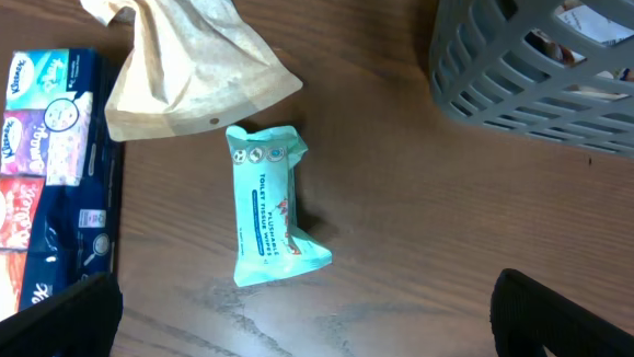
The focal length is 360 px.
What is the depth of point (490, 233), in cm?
29.3
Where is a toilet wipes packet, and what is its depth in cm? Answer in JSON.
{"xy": [269, 206], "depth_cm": 26.0}
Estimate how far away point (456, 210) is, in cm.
29.8
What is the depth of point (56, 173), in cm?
26.7
